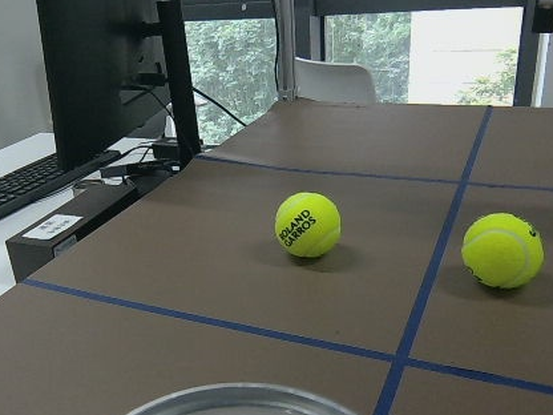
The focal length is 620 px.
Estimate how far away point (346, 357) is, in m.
0.50
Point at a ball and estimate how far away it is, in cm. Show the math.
Location: (501, 246)
Edge pixels: (502, 213), (502, 287)
Span in pixels = 287 - 213 = 74 px
Physical span: about 6.7 cm
Distance = focal length * physical span / span in pixels = 620 * 6.7 / 74 = 56.1 cm
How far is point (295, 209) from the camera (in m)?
0.63
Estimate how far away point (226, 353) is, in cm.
51.8
